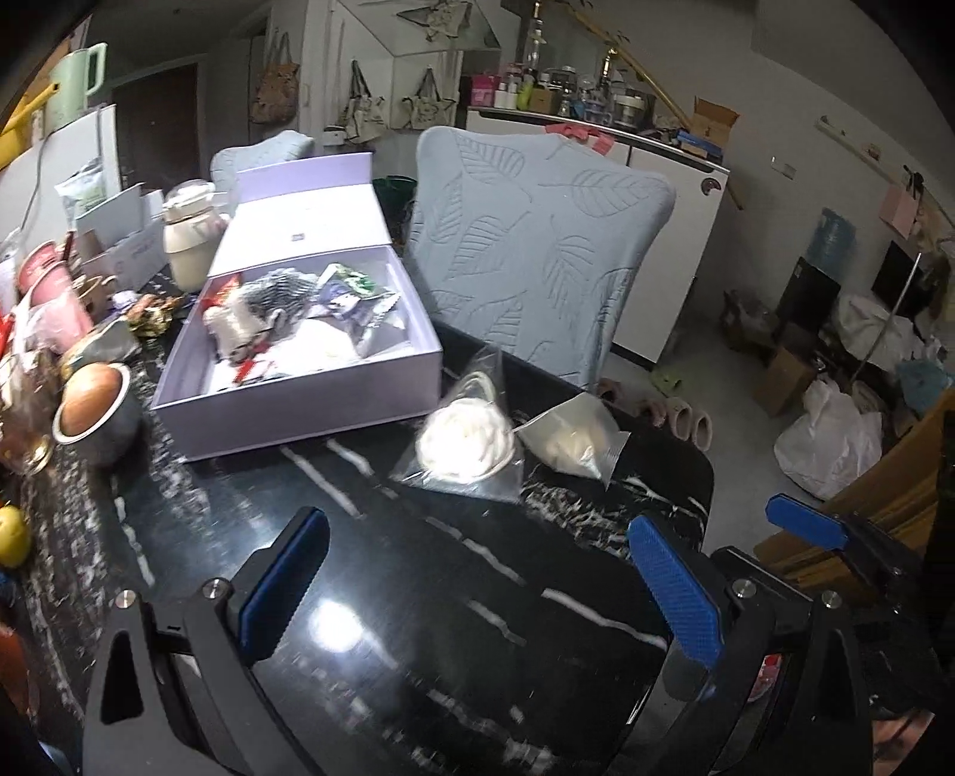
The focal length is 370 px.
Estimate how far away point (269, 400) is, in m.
0.221
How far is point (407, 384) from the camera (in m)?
0.260
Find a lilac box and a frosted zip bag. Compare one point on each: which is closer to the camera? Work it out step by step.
Lilac box: pixel (306, 213), depth ≈ 41.9 cm
Frosted zip bag: pixel (575, 437), depth ≈ 21.8 cm
Depths: 21.8 < 41.9
Answer: frosted zip bag
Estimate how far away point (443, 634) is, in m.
0.171
